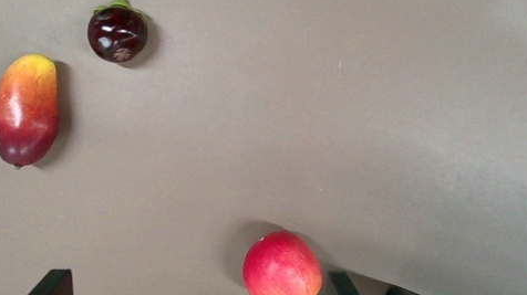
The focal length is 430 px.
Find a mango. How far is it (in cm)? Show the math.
Position in the image: (26, 108)
Endpoints: (26, 55), (26, 165)
Apparent span = 165 − 55 = 110 px
Actual span ≈ 11.7 cm
Depth = focal length × actual span / apparent span = 430 × 11.7 / 110 = 45.7 cm
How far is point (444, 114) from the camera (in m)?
0.449
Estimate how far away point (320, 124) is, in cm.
46.3
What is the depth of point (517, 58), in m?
0.439
